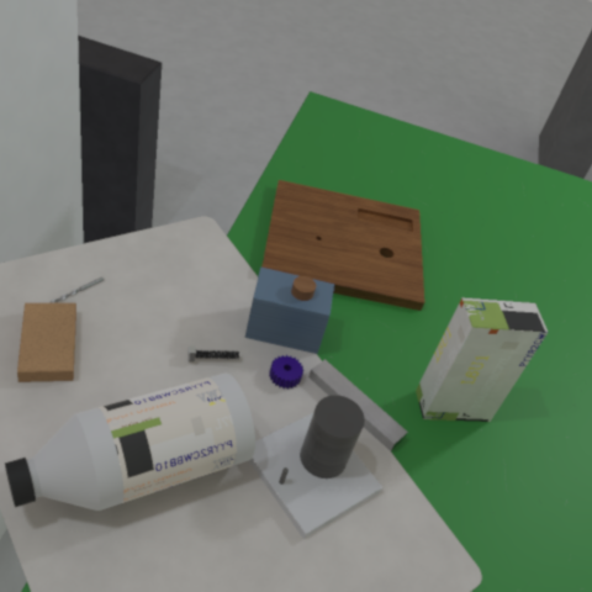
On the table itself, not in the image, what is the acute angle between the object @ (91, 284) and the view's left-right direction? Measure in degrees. 46 degrees
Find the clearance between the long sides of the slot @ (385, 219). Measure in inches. 1 in
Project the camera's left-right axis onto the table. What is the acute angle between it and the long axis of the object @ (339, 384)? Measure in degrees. 45 degrees
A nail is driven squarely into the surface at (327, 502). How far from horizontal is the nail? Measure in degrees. 90 degrees
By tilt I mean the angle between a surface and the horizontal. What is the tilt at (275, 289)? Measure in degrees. 0 degrees
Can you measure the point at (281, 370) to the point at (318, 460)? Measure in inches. 4 in
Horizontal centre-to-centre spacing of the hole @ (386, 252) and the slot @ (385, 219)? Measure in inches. 2 in
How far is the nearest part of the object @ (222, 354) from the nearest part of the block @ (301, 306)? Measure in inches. 1 in
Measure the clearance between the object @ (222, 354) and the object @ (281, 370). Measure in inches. 1 in
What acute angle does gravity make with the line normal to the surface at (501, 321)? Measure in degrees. 0 degrees
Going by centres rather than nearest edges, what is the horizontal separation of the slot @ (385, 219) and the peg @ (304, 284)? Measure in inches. 8 in
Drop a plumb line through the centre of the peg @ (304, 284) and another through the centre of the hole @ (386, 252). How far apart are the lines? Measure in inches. 6 in
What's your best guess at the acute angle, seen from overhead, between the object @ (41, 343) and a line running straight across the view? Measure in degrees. 80 degrees
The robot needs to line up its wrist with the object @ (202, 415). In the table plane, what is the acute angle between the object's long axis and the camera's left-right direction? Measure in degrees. 27 degrees
